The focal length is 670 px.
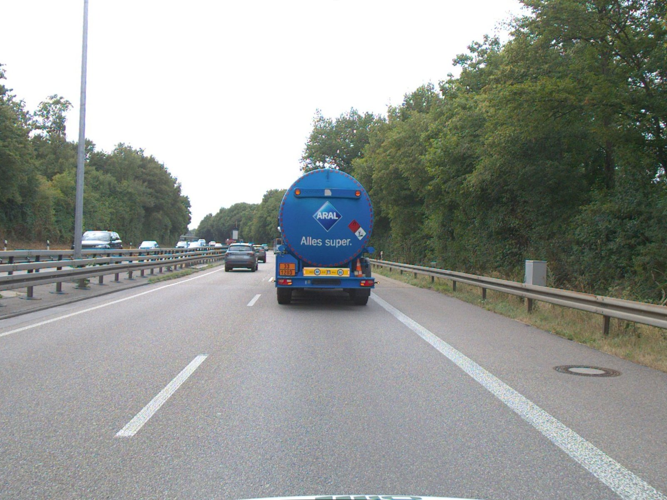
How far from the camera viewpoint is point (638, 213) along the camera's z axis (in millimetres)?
18649

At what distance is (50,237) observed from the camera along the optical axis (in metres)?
65.8

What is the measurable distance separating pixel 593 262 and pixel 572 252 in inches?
34.3

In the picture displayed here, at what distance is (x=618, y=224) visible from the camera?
60.9 feet

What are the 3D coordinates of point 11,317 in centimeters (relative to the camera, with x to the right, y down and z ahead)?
(-662, 132, 1383)

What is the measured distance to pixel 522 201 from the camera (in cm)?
2448

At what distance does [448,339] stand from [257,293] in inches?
431

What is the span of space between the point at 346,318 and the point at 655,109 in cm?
1035

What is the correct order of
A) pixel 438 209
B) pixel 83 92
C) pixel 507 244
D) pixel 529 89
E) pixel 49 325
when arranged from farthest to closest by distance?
pixel 438 209
pixel 507 244
pixel 83 92
pixel 529 89
pixel 49 325

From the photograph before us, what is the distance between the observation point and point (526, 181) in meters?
23.5

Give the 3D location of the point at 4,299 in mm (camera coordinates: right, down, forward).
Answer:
(-7389, 1058, 15121)

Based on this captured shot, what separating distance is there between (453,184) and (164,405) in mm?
23106

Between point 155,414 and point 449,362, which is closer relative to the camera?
point 155,414

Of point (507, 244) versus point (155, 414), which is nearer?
point (155, 414)

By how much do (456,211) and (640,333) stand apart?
81.2ft

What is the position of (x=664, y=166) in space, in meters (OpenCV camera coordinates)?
(9.26, -2.24, 18.83)

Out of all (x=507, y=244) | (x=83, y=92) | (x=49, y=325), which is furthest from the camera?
(x=507, y=244)

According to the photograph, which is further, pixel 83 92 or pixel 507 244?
pixel 507 244

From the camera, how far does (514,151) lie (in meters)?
24.4

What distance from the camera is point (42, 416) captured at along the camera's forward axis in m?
6.01

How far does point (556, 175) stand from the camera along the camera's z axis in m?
22.4

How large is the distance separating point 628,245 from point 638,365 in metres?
12.6

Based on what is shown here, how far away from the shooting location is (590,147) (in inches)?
1012
